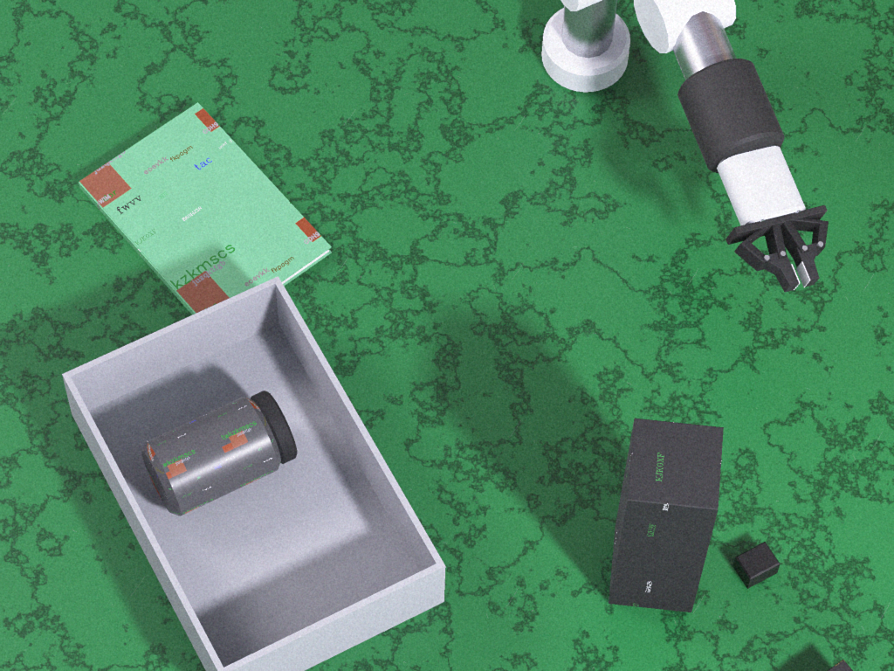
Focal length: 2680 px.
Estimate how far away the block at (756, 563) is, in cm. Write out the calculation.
Real size ≈ 3.3 cm
Edge pixels: (738, 574), (773, 555)
Size in the image = sqrt((773 - 738)^2 + (574 - 555)^2) = 40 px
Distance = focal length * real size / size in the image = 2680 * 3.3 / 40 = 221.1 cm
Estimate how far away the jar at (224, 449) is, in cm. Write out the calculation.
Real size ≈ 12.1 cm
Edge pixels: (152, 483), (285, 421)
Size in the image = sqrt((285 - 152)^2 + (483 - 421)^2) = 147 px
Distance = focal length * real size / size in the image = 2680 * 12.1 / 147 = 220.6 cm
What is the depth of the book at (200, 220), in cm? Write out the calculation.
Real size ≈ 13.4 cm
Edge pixels: (150, 266), (258, 169)
Size in the image = sqrt((258 - 150)^2 + (266 - 169)^2) = 145 px
Distance = focal length * real size / size in the image = 2680 * 13.4 / 145 = 247.7 cm
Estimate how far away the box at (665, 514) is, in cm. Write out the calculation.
Real size ≈ 7.4 cm
Edge pixels: (618, 510), (714, 520)
Size in the image = sqrt((714 - 618)^2 + (520 - 510)^2) = 97 px
Distance = focal length * real size / size in the image = 2680 * 7.4 / 97 = 204.5 cm
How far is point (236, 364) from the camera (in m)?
2.306
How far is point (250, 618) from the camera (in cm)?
219.7
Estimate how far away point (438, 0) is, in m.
2.491
